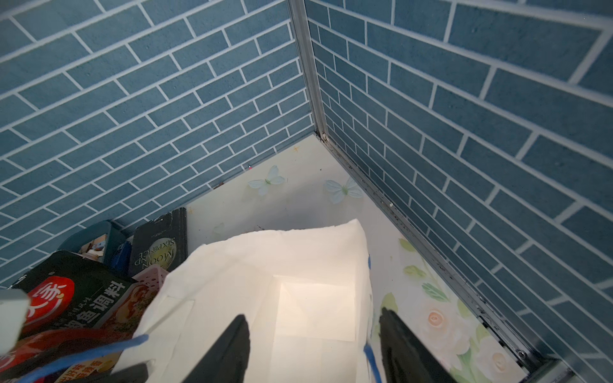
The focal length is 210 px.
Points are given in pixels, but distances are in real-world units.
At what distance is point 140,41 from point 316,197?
1.636 feet

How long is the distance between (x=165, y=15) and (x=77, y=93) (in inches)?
9.81

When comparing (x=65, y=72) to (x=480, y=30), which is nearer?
(x=480, y=30)

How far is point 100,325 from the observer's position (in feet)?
1.290

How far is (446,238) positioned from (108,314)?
2.176 ft

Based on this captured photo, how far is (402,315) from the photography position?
40.7 centimetres

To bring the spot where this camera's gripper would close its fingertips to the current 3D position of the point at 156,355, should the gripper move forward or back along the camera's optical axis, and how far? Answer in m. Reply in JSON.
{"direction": "forward", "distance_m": 0.100}

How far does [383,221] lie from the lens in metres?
0.517

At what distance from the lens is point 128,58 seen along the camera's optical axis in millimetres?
454

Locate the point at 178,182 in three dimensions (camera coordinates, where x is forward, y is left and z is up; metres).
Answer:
(0.685, 0.416, 0.047)

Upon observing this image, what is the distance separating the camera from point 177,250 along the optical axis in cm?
56.6

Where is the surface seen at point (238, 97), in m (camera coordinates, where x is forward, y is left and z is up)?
(0.584, 0.191, 0.255)

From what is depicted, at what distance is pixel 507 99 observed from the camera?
0.720 ft

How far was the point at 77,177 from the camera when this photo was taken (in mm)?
569

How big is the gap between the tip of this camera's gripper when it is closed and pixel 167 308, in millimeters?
194

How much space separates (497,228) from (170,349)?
424 mm

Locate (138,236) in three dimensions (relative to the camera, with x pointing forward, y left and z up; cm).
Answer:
(62.6, 49.8, -10.5)

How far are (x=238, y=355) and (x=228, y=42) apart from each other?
1.945 feet

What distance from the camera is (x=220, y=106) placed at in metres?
0.579

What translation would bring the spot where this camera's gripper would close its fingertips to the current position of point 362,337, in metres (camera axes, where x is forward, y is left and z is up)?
(0.059, -0.038, -0.042)

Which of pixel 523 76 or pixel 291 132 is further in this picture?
pixel 291 132

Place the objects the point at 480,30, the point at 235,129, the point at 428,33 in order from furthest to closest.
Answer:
the point at 235,129 > the point at 428,33 > the point at 480,30

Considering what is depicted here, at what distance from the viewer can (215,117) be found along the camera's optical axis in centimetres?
59.5

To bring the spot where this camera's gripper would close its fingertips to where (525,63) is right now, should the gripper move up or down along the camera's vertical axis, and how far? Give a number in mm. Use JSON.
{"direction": "up", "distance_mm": 165}

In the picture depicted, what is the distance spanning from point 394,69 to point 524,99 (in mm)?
187

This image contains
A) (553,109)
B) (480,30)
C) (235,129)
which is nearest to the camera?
(553,109)

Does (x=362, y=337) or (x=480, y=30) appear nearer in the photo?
(x=362, y=337)
